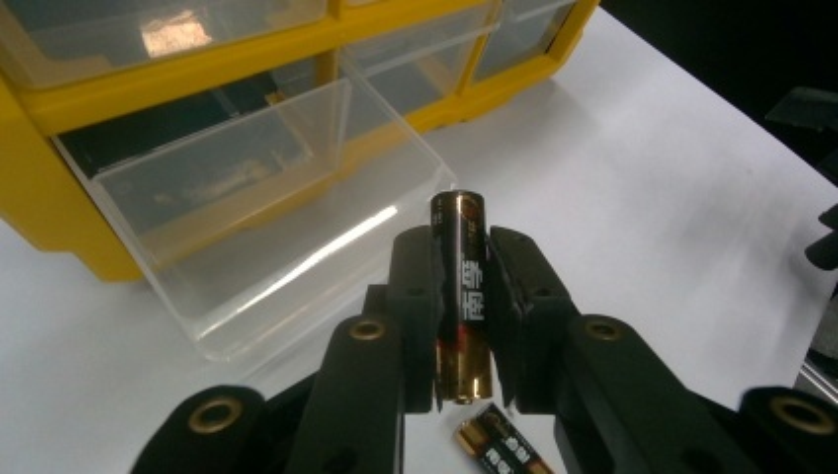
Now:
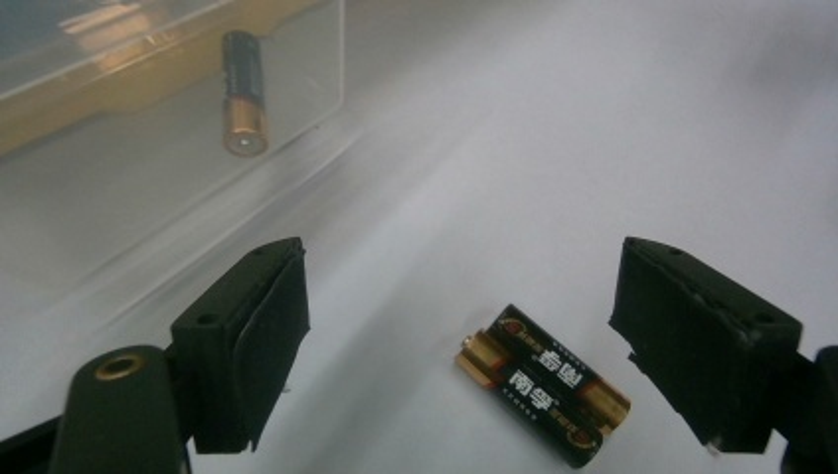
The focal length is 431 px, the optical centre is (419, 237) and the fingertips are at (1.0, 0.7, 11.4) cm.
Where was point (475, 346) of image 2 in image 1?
[468, 428]
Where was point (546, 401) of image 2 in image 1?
[506, 470]
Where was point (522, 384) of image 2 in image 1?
[493, 457]
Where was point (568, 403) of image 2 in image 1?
[519, 472]
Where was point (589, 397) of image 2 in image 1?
[533, 470]
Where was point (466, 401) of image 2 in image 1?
[457, 464]
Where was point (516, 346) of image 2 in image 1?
[493, 432]
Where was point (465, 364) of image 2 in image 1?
[460, 439]
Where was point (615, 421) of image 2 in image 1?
out of view
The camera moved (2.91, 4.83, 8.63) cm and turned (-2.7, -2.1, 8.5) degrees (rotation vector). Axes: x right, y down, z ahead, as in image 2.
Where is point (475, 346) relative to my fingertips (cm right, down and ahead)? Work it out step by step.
Match in image 1: (468, 428)
Lens distortion: small
With the camera's turn undone = (468, 428) rotated by (2.7, 2.1, -8.5) degrees = (509, 395)
Shift in y = 395 - 346 = 49 px
Pixels from centre = 395 - 237 = 158 px
Depth = (focal length · move down - pixels from centre · move ahead) / shift = (431 · 4.83 - 158 · 8.63) / 49 = (2081.73 - 1363.54) / 49 = 718.19 / 49 = 14.7 cm
Right of the camera = (x - centre x) · depth / focal length = (475 - 419) · 14.7 / 431 = 1.9 cm
Down from the camera = (y - centre y) · depth / focal length = (346 - 237) · 14.7 / 431 = 3.7 cm
Offset = (right, down, depth) - fingertips = (1.9, 3.7, 14.7) - (1.0, 0.7, 11.4) = (0.9, 3.0, 3.3) cm
Between the fingers? no
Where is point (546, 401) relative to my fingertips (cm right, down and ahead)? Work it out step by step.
Match in image 1: (506, 470)
Lens distortion: small
With the camera's turn undone = (506, 470) rotated by (2.7, 2.1, -8.5) degrees = (552, 430)
Shift in y = 430 - 401 = 29 px
Pixels from centre = 430 - 237 = 193 px
Depth = (focal length · move down - pixels from centre · move ahead) / shift = (431 · 4.83 - 193 · 8.63) / 29 = (2081.73 - 1665.59) / 29 = 416.14 / 29 = 14.3 cm
Right of the camera = (x - centre x) · depth / focal length = (546 - 419) · 14.3 / 431 = 4.2 cm
Down from the camera = (y - centre y) · depth / focal length = (401 - 237) · 14.3 / 431 = 5.4 cm
Offset = (right, down, depth) - fingertips = (4.2, 5.4, 14.3) - (1.0, 0.7, 11.4) = (3.2, 4.7, 2.9) cm
Between the fingers? no
